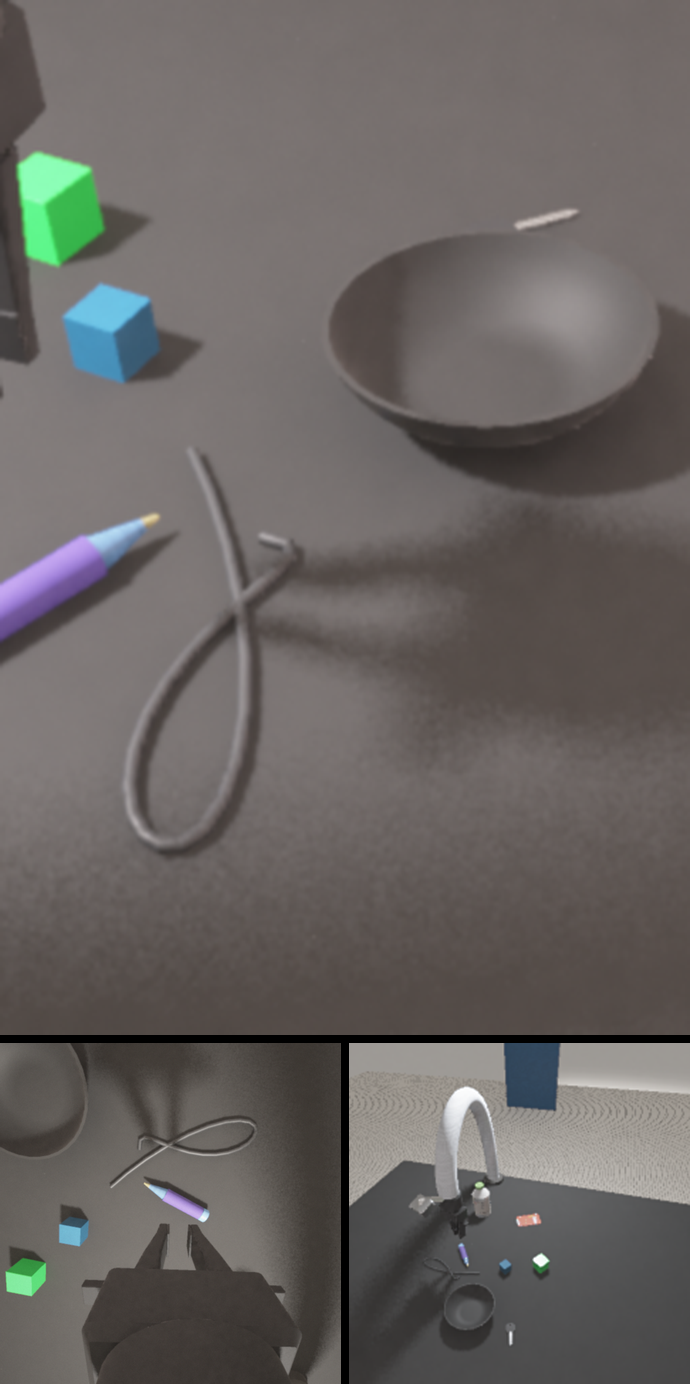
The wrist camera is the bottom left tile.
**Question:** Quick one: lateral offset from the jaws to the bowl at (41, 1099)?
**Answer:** left by 15.7 cm

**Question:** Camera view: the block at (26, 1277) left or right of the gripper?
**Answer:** left

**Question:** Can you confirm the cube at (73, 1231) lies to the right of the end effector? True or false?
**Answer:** false

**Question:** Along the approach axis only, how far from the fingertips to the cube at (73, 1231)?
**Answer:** approximately 8.0 cm

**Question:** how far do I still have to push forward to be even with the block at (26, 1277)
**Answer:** approximately 7.4 cm

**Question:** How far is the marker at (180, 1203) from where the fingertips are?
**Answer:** approximately 8.8 cm

